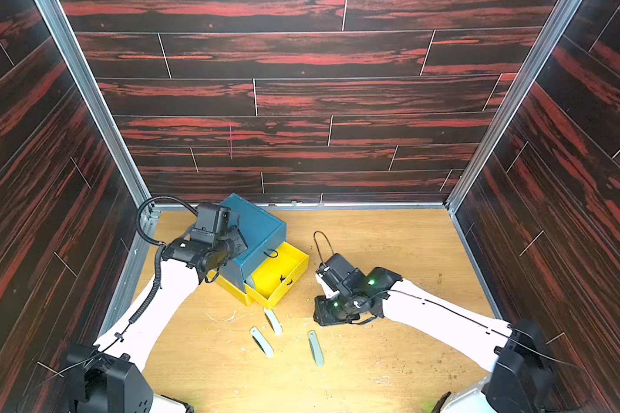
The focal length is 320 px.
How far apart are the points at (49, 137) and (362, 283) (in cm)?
79.0
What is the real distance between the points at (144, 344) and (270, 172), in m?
0.803
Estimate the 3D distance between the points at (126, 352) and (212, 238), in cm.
25.2
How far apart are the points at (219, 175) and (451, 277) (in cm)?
86.0
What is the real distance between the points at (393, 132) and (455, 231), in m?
0.478
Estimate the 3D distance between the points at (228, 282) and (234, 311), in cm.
9.6
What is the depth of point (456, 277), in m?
1.031
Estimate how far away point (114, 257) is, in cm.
104.6
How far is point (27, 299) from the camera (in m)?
0.696
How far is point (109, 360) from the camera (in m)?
0.435
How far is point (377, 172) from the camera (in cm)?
113.5
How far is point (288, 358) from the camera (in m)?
0.874
